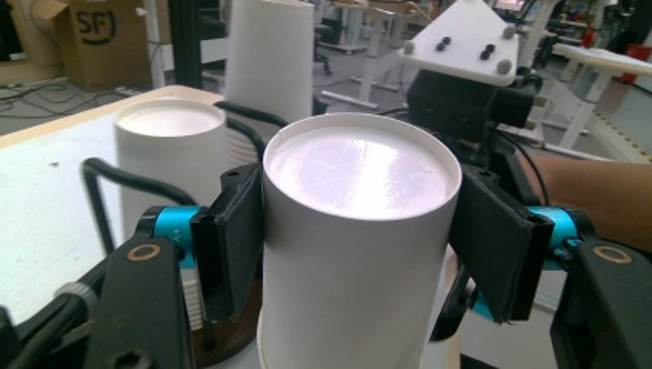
| the spot at pixel <6, 146> distance from viewpoint | 15.2 in |
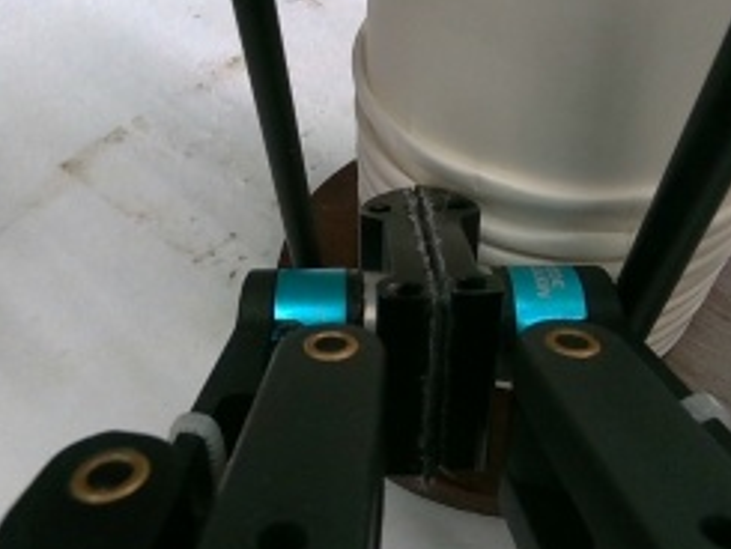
| the spot at pixel <177, 150> distance from viewpoint | 7.8 in |
